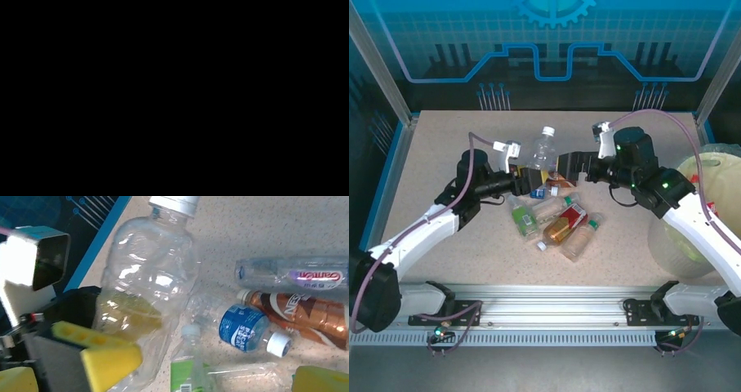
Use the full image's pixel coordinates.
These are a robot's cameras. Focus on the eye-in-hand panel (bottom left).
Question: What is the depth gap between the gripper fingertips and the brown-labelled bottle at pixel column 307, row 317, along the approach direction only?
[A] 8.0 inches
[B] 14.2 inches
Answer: A

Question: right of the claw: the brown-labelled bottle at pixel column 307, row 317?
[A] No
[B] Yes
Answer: B

